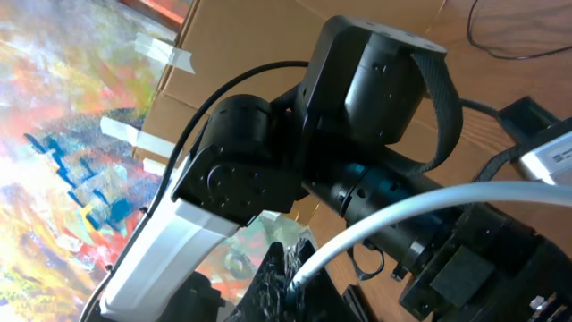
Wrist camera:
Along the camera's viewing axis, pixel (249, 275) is 1064 mm out.
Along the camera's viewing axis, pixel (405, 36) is 165 mm out.
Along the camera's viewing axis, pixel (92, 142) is 828 mm out.
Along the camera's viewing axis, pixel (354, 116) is 172 mm out.
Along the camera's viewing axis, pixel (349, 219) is 187 mm out.
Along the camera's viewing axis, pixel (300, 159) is 180 mm out.
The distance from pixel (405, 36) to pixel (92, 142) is 908 mm.
